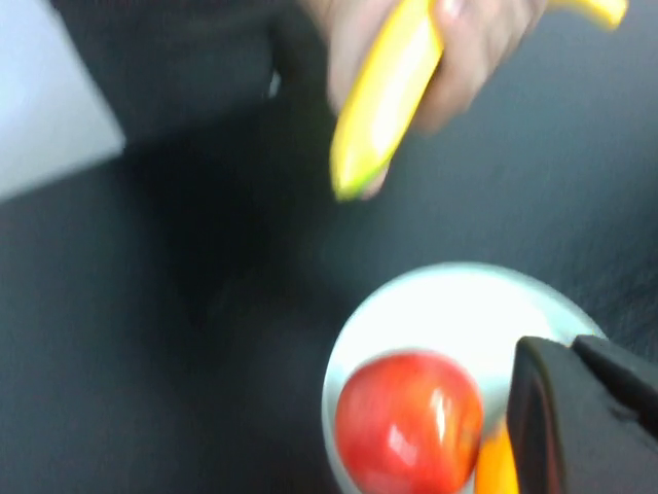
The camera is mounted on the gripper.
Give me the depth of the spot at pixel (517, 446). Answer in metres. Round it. 0.11 meters.
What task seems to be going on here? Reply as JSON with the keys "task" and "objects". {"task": "moving fruit into or out of a bowl", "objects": ["yellow banana-like object", "red fruit", "orange item", "bowl"]}
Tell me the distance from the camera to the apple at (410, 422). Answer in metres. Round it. 0.32 meters.
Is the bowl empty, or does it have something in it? It has something in it
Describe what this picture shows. A hand holds a yellow banana-like object above a dark surface, near a pale round bowl holding a shiny red fruit and something orange, with part of a dark gripper at the lower right.
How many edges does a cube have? A cube has 12 edges.
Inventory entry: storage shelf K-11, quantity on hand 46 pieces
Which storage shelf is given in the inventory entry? The storage shelf is K-11.
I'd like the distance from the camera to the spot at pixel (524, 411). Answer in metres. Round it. 0.11 meters.
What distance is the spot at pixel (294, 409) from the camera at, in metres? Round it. 0.43 meters.
